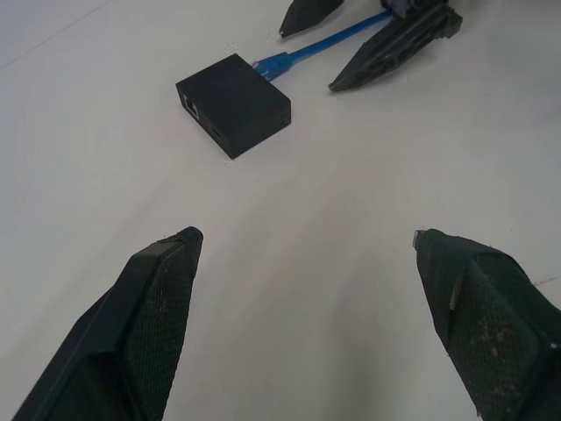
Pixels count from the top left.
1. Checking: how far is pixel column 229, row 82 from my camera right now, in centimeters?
21.9 cm
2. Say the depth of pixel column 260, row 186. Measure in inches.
7.9 in
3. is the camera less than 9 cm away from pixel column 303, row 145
No
